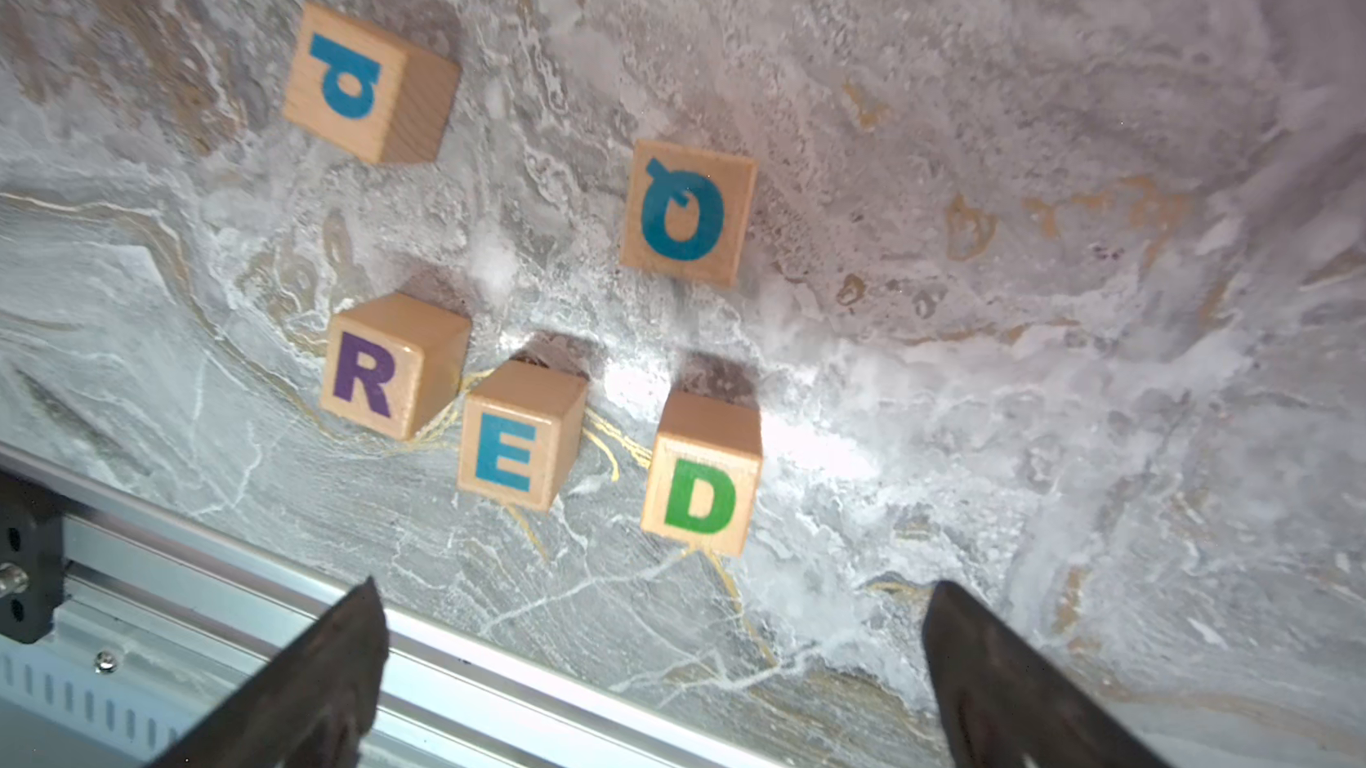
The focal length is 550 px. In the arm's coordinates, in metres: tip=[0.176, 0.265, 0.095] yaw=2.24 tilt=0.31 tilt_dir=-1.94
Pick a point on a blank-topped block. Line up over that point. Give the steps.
Blank-topped block: pixel (703, 477)
Where the gripper would land: (683, 458)
Error right in the image ≈ 0.005 m
Error up in the image ≈ -0.004 m
Image right, in the arm's axes = (cos(yaw), sin(yaw)) = (cos(2.24), sin(2.24)) = (-0.620, 0.784)
Image up, in the arm's axes = (-sin(yaw), cos(yaw)) = (-0.784, -0.620)
Move = error right * image right + error up * image up = 0.005 * (-0.620, 0.784) + (-0.004) * (-0.784, -0.620) = (0.000, 0.006) m
Target = tip + move = (0.176, 0.265) + (0.000, 0.006) = (0.176, 0.271) m
Distance to move = sqrt(0.000^2 + 0.006^2) = 0.006 m
Lined up to begin with (within 0.02 m)? 0.006 < 0.02, so yes
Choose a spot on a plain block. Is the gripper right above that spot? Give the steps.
Plain block: pixel (524, 416)
Where the gripper would land: (683, 458)
Error right in the image ≈ -0.044 m
Error up in the image ≈ 0.008 m
Image right, in the arm's axes = (cos(yaw), sin(yaw)) = (cos(2.24), sin(2.24)) = (-0.620, 0.784)
Image up, in the arm's axes = (-sin(yaw), cos(yaw)) = (-0.784, -0.620)
Move = error right * image right + error up * image up = -0.044 * (-0.620, 0.784) + 0.008 * (-0.784, -0.620) = (0.021, -0.039) m
Target = tip + move = (0.176, 0.265) + (0.021, -0.039) = (0.197, 0.226) m
Distance to move = sqrt(0.021^2 + (-0.039)^2) = 0.044 m
Lined up (within 0.02 m)? 0.044 >= 0.02, so no
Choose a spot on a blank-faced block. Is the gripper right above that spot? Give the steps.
Blank-faced block: pixel (398, 344)
Where the gripper would land: (683, 458)
Error right in the image ≈ -0.081 m
Error up in the image ≈ 0.026 m
Image right, in the arm's axes = (cos(yaw), sin(yaw)) = (cos(2.24), sin(2.24)) = (-0.620, 0.784)
Image up, in the arm's axes = (-sin(yaw), cos(yaw)) = (-0.784, -0.620)
Move = error right * image right + error up * image up = -0.081 * (-0.620, 0.784) + 0.026 * (-0.784, -0.620) = (0.030, -0.080) m
Target = tip + move = (0.176, 0.265) + (0.030, -0.080) = (0.206, 0.185) m
Distance to move = sqrt(0.030^2 + (-0.080)^2) = 0.085 m
Lined up (within 0.02 m)? 0.085 >= 0.02, so no
